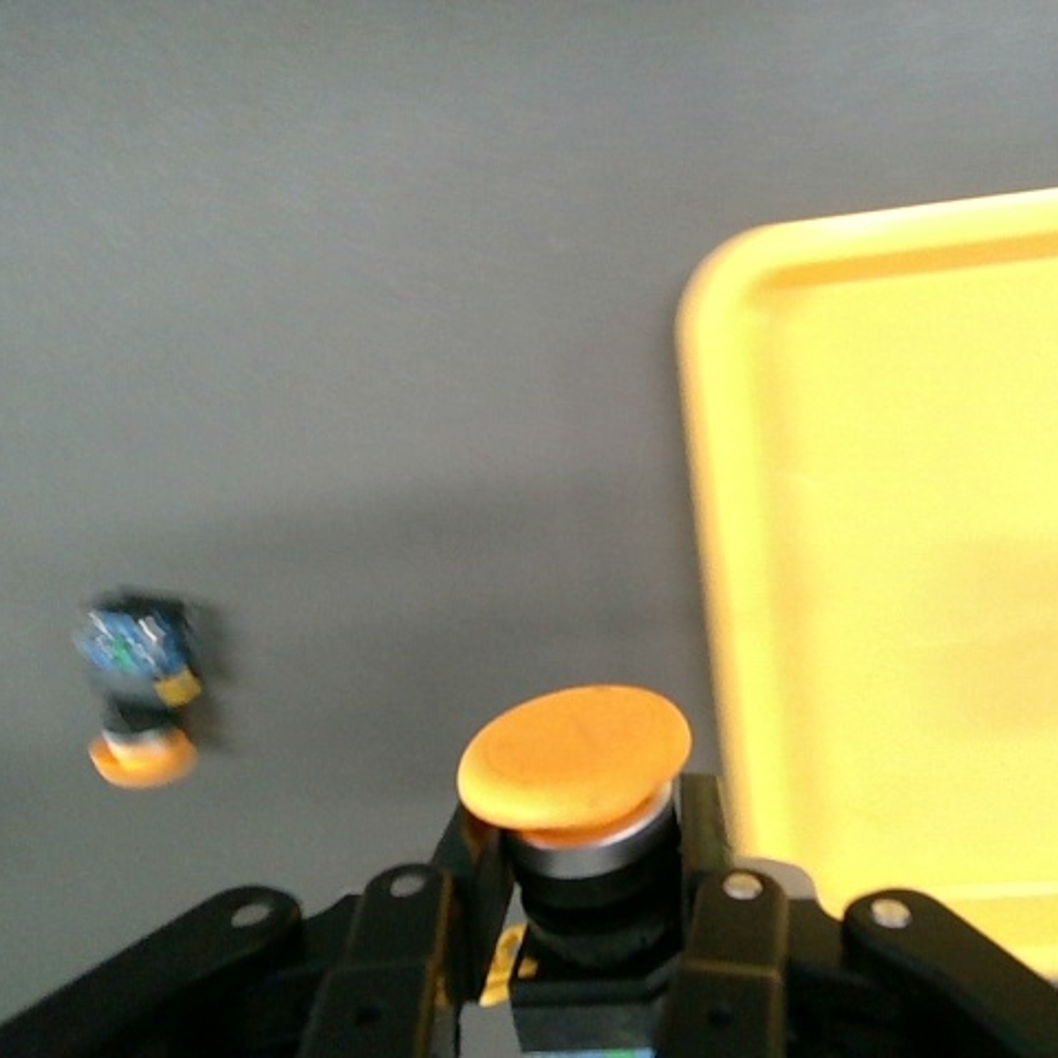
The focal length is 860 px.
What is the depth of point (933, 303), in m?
0.32
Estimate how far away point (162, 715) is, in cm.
38.9
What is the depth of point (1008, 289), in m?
0.32
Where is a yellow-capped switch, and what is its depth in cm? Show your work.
Location: (576, 761)
Opposite edges: (462, 798), (691, 733)
Apparent size = √((691 − 462)² + (798 − 733)²) = 238 px
Real size ≈ 4.0 cm
Depth = focal length × real size / apparent size = 860 × 4.0 / 238 = 14.5 cm
